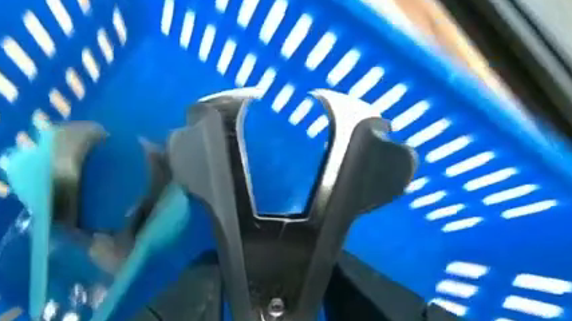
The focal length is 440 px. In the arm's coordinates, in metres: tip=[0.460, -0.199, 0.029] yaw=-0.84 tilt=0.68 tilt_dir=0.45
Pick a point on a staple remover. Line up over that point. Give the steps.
Staple remover: at (276, 257)
Going straight down, the gripper lands at: (281, 272)
Error right in the picture ≈ -0.006 m
Error up in the picture ≈ 0.001 m
Picture right, in the arm's axes = (cos(yaw), sin(yaw)) = (cos(-0.84), sin(-0.84)) = (0.667, -0.745)
Picture up, in the arm's axes = (-sin(yaw), cos(yaw)) = (0.745, 0.667)
Move = error right * picture right + error up * picture up = -0.006 * (0.667, -0.745) + 0.001 * (0.745, 0.667) = (-0.003, 0.005) m
Target = tip + move = (0.460, -0.199) + (-0.003, 0.005) = (0.457, -0.194) m
Length of the move = sqrt((-0.003)^2 + 0.005^2) = 0.006 m
Already lined up (within 0.02 m)? 0.006 < 0.02, so yes
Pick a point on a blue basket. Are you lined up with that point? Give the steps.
Blue basket: at (511, 214)
Going straight down, the gripper lands at: (281, 272)
Error right in the picture ≈ 0.074 m
Error up in the picture ≈ 0.020 m
Picture right, in the arm's axes = (cos(yaw), sin(yaw)) = (cos(-0.84), sin(-0.84)) = (0.667, -0.745)
Picture up, in the arm's axes = (-sin(yaw), cos(yaw)) = (0.745, 0.667)
Move = error right * picture right + error up * picture up = 0.074 * (0.667, -0.745) + 0.020 * (0.745, 0.667) = (0.064, -0.042) m
Target = tip + move = (0.460, -0.199) + (0.064, -0.042) = (0.524, -0.241) m
Length of the move = sqrt(0.064^2 + (-0.042)^2) = 0.077 m
Lined up (within 0.02 m)? 0.077 >= 0.02, so no
